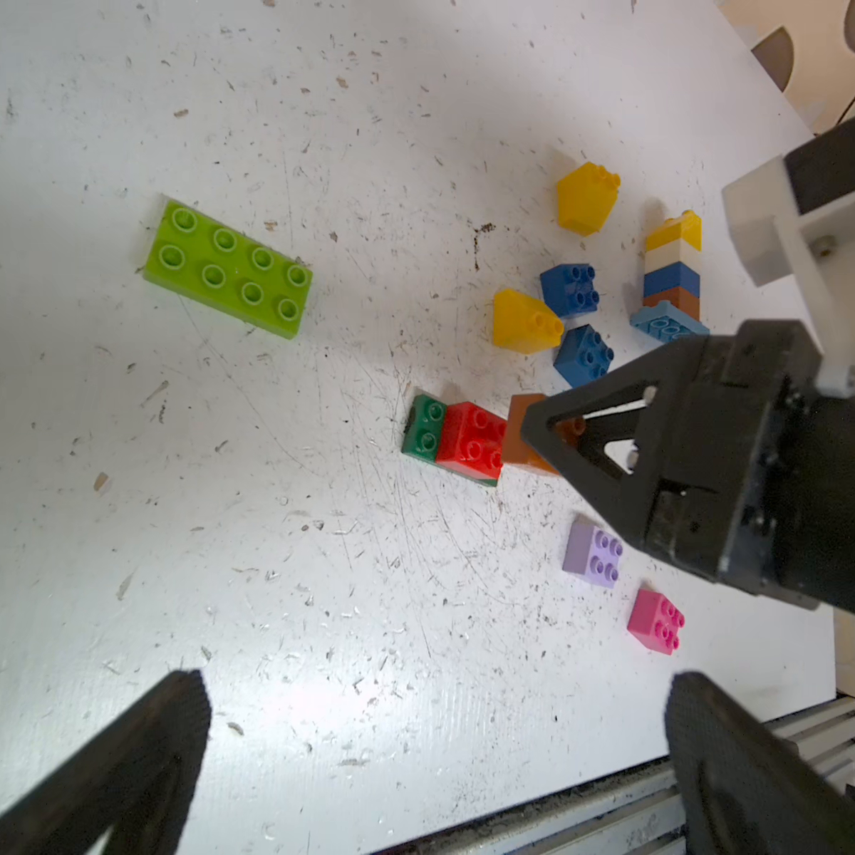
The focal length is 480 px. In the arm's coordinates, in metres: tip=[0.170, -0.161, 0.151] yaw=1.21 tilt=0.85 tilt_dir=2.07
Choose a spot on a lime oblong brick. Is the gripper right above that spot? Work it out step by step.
Lime oblong brick: pixel (204, 262)
Going straight down, the gripper lands at: (245, 589)
Offset right in the image ~ -0.025 m
Offset up in the image ~ 0.128 m
Image right, in the arm's axes = (cos(yaw), sin(yaw)) = (cos(1.21), sin(1.21)) = (0.353, 0.936)
Image up, in the arm's axes = (-sin(yaw), cos(yaw)) = (-0.936, 0.353)
Move = offset right * image right + offset up * image up = -0.025 * (0.353, 0.936) + 0.128 * (-0.936, 0.353) = (-0.129, 0.022) m
Target = tip + move = (0.170, -0.161) + (-0.129, 0.022) = (0.041, -0.139) m
Length of the move = sqrt((-0.129)**2 + 0.022**2) = 0.131 m
Lined up (within 0.02 m)? 0.131 >= 0.02, so no
